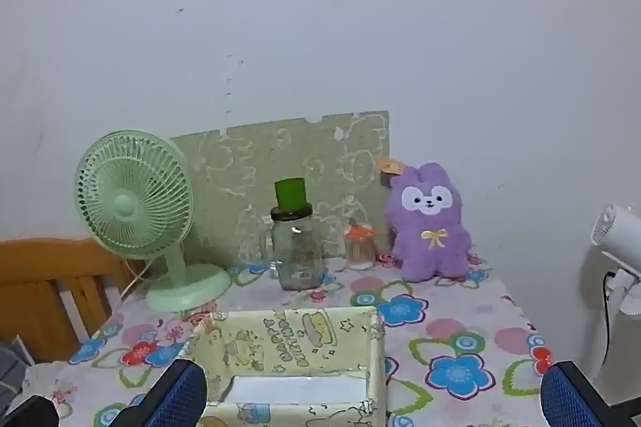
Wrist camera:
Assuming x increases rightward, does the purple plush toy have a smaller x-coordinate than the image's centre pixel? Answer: no
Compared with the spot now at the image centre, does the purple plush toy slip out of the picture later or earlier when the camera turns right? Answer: later
